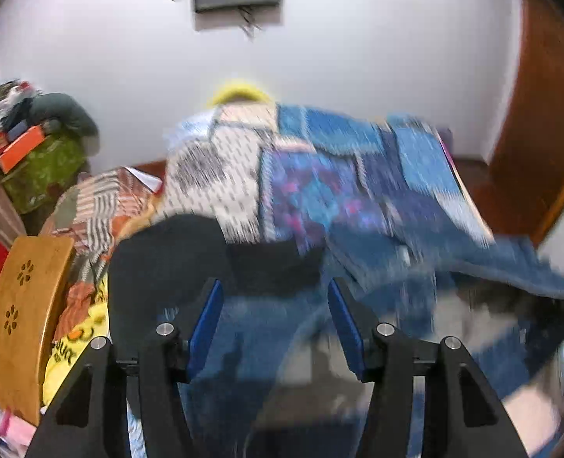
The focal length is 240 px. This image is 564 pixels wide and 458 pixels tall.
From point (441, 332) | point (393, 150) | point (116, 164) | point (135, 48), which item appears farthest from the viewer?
point (116, 164)

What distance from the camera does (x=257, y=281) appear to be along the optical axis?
0.299 metres

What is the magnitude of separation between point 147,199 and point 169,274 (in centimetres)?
50.7

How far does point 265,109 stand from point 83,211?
660mm

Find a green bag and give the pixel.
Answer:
(42, 166)

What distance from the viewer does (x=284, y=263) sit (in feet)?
1.018

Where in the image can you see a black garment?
(166, 260)

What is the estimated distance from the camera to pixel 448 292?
0.216m

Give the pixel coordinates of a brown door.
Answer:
(539, 127)

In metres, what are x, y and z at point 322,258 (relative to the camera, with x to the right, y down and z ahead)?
(0.050, 0.037, 0.295)

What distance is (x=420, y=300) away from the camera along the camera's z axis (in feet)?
0.699

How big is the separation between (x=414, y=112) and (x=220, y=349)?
166.3 cm

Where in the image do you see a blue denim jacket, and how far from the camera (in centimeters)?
[469,256], 21.0 centimeters

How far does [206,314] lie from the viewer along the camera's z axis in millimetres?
86

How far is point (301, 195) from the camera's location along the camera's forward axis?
391 millimetres

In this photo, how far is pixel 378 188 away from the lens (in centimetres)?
44.8

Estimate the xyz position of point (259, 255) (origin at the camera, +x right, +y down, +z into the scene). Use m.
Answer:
(-0.031, 0.037, 0.334)

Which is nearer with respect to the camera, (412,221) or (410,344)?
(410,344)

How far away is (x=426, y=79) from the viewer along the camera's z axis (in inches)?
42.44

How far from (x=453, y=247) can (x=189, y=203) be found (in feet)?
1.232

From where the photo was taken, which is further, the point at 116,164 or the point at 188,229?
the point at 116,164
